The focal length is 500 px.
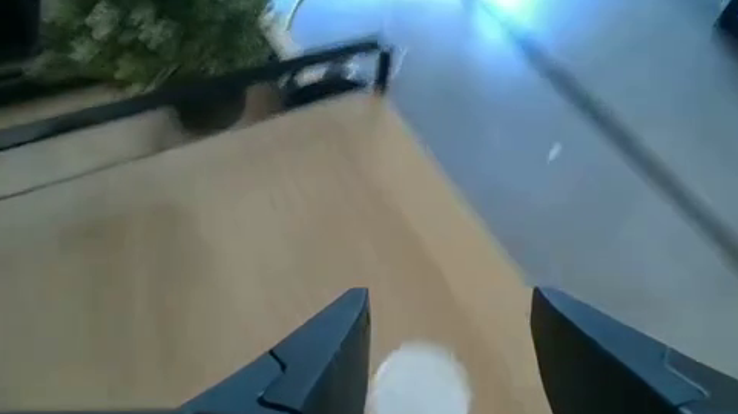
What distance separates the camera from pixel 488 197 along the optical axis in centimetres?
145.5

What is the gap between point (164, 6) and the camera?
1.002 feet

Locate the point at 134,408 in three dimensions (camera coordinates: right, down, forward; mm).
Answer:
(-82, 71, 179)

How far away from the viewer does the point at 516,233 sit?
1.385 m

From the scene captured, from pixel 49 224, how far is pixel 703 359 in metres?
1.469

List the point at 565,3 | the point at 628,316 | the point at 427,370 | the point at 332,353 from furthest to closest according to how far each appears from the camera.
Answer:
the point at 565,3
the point at 628,316
the point at 427,370
the point at 332,353

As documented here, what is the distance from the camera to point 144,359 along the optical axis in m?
0.188

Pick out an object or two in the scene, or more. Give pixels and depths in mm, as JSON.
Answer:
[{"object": "orange bottle", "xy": [413, 407], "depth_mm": 125}]

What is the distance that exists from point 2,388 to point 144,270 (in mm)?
59

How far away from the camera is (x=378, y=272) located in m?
0.216

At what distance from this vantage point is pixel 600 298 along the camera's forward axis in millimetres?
1289

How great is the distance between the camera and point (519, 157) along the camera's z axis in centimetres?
156.4

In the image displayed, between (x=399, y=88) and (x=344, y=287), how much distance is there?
5.108ft

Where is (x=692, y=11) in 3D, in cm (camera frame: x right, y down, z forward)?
(148.3, -89.9, 216.9)

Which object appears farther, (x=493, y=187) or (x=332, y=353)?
(x=493, y=187)

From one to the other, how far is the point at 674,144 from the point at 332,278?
1.834m

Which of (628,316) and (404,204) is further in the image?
(628,316)

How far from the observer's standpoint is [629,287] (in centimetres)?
131.7
